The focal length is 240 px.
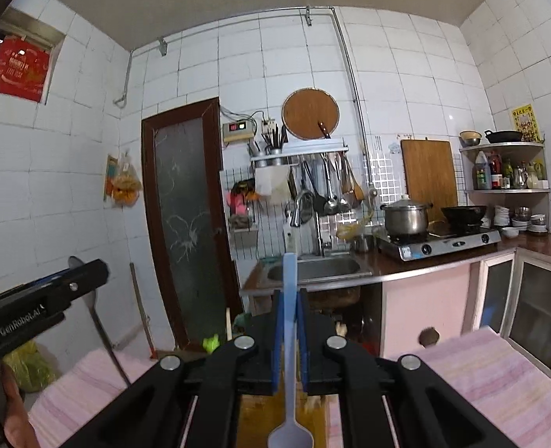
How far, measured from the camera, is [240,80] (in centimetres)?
148.1

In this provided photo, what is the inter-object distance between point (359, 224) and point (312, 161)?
1.607ft

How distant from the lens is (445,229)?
1179 millimetres

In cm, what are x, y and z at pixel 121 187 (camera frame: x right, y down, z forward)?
(-112.1, -27.6, 149.0)

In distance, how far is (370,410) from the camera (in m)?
0.044

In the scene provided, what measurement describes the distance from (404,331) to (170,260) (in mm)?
1599

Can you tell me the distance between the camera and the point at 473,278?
932 millimetres

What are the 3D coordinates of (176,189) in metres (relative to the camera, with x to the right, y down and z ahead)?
(-0.708, -0.252, 1.613)

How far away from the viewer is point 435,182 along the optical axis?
1.397 metres

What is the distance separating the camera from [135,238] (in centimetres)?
166.2

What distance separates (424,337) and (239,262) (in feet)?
4.035

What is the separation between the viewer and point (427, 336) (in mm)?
993

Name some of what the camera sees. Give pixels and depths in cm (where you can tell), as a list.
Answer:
- stove (439, 242): 97.1 cm
- brown door (185, 218): 162.6 cm
- pale blue spoon (289, 367)
- steel sink (315, 269): 116.9 cm
- pink striped cloth (522, 390)
- black wok (463, 212): 104.1 cm

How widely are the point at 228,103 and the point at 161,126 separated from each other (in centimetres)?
54.0

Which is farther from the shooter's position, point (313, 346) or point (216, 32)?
point (216, 32)

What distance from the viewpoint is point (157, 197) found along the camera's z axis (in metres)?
1.626

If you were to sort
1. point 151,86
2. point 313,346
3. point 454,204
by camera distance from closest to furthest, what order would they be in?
1. point 313,346
2. point 454,204
3. point 151,86

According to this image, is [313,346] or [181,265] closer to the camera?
[313,346]
